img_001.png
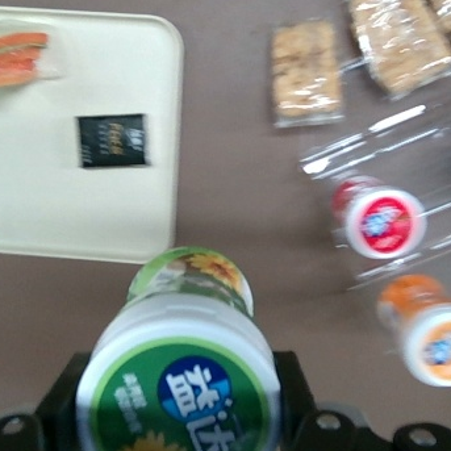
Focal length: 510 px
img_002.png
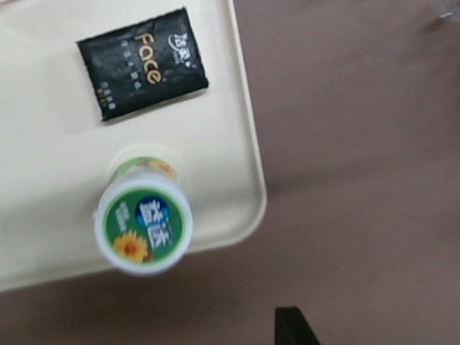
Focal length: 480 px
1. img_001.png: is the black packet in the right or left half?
Left
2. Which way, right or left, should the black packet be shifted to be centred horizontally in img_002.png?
Right
